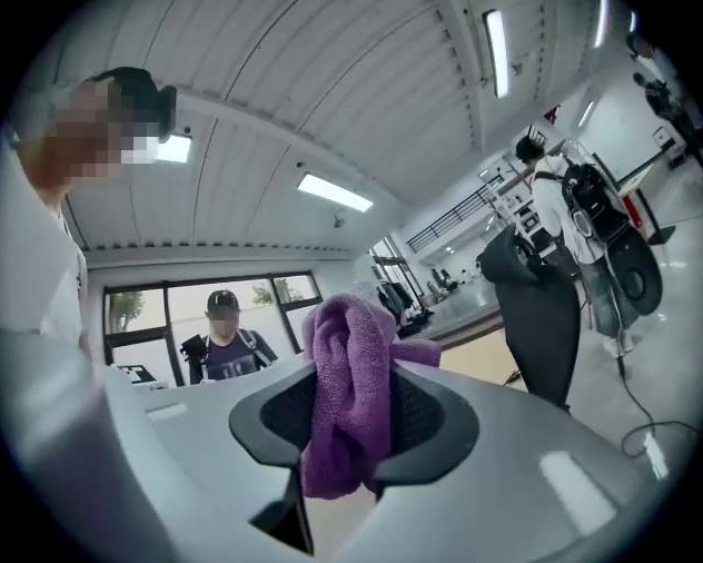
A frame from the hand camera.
(1) Please tell me the depth of the spot at (258, 283) as seen from the camera. I need it in feet.
Solution: The distance between the lens and the spot at (258, 283) is 9.0 feet.
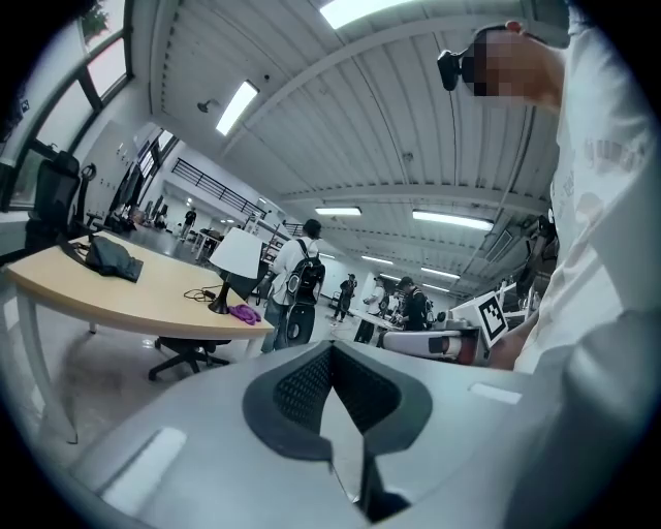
(2) Please tell me the depth of the spot at (404, 189) as seen from the camera. I need it in feet.
Solution: The distance between the lens and the spot at (404, 189) is 7.1 feet.
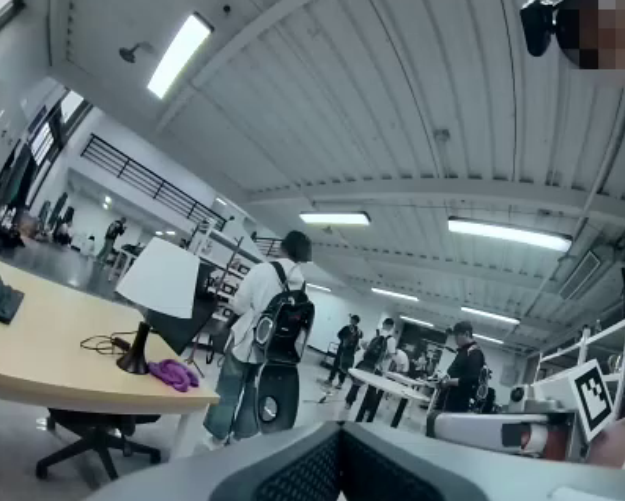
(3) Please tell me the depth of the spot at (433, 216) as seen from the camera. I need it in feet.
Solution: The distance between the lens and the spot at (433, 216) is 9.3 feet.
